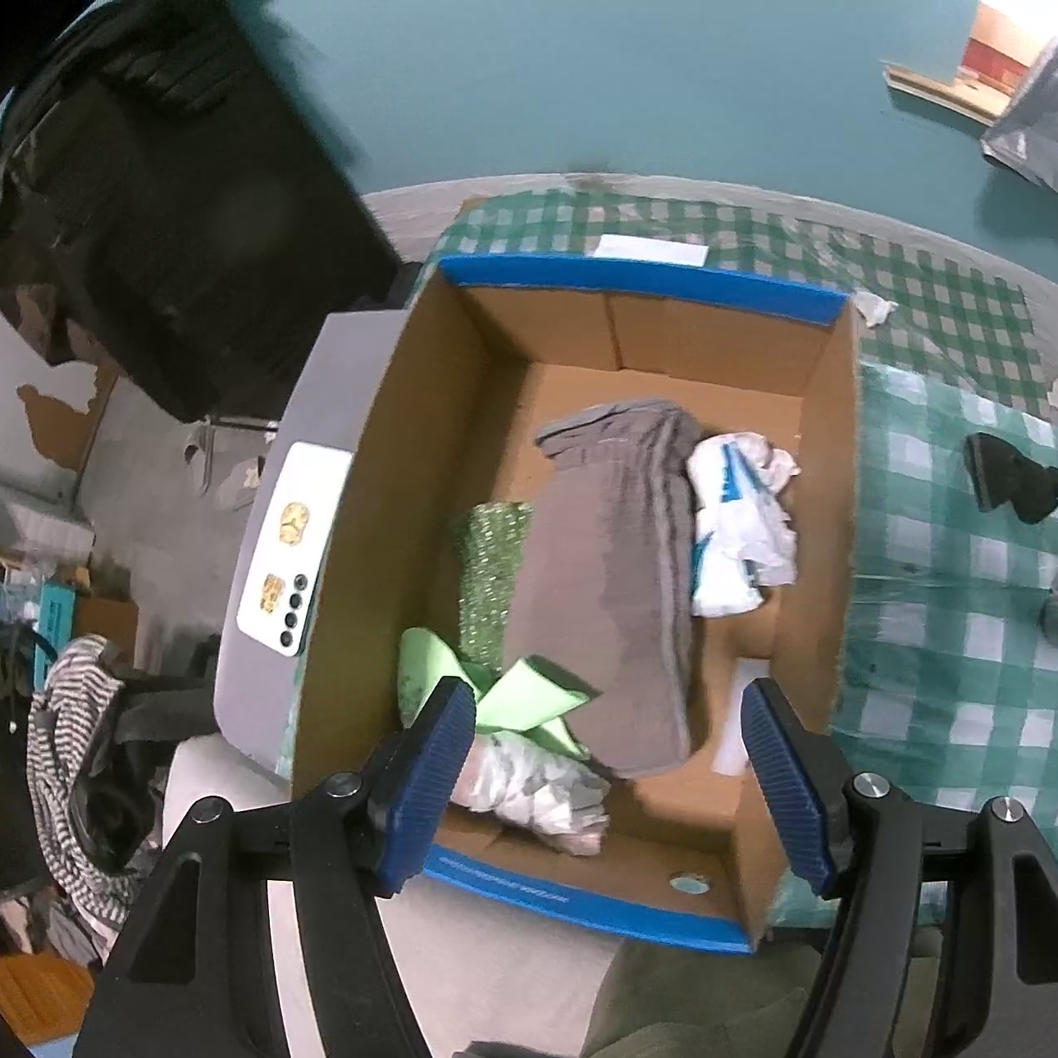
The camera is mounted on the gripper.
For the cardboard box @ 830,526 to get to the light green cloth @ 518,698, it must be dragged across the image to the left.
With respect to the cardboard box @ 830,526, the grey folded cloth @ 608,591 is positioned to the left in the frame.
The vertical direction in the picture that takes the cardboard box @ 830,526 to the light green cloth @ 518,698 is down.
